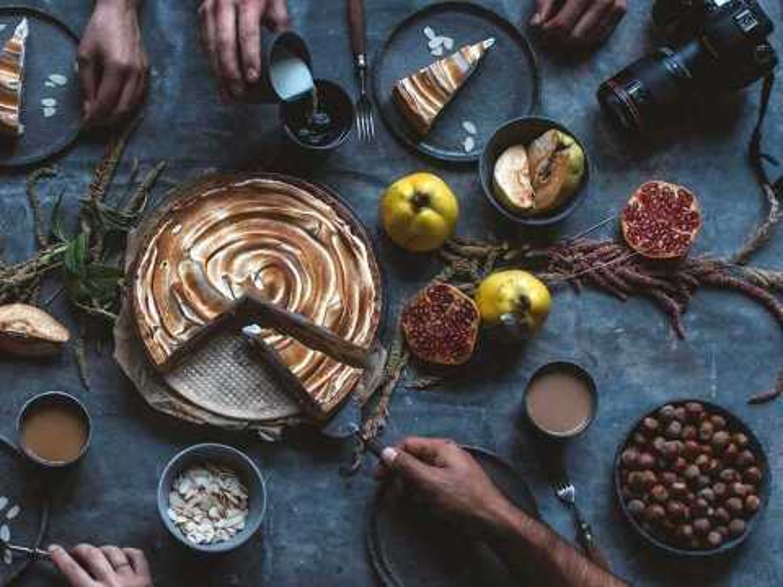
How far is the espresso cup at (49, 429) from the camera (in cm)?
239.1
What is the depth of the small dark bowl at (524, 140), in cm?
255.1
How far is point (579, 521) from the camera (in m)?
2.42
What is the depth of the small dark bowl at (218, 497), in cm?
234.6
